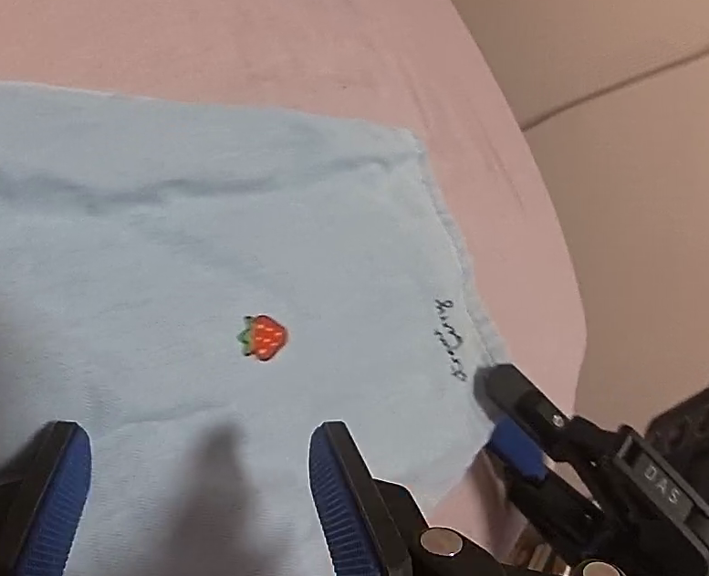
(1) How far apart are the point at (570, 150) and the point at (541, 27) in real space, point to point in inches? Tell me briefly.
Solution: Close to 8.3 in.
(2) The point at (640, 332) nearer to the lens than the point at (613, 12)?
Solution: no
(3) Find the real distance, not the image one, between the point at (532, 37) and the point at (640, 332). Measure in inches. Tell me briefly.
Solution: Looks like 21.1 in.
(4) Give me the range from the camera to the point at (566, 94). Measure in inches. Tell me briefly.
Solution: I'd say 34.8 in.
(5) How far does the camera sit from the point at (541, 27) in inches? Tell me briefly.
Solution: 34.1 in.
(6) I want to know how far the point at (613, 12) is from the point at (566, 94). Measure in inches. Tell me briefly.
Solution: My estimate is 6.9 in.
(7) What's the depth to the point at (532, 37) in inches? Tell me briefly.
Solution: 34.5 in, roughly.
